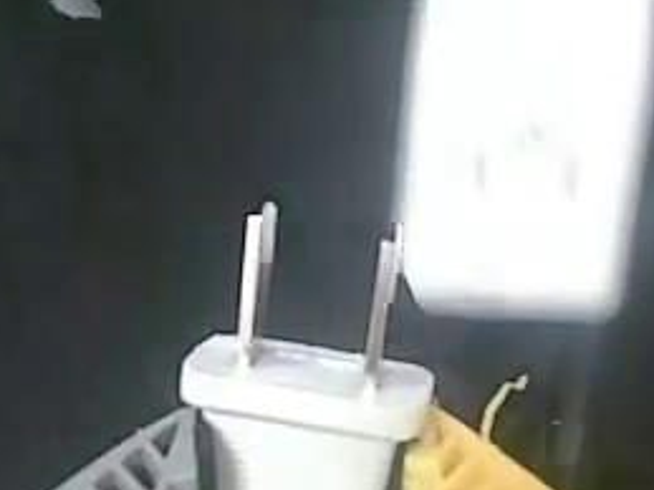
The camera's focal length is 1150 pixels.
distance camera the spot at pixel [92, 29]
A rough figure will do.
6 in
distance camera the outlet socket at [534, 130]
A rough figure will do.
6 in
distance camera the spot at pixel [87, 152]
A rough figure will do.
6 in
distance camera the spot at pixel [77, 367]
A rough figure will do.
7 in
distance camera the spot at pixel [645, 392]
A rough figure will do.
7 in
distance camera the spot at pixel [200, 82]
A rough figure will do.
6 in
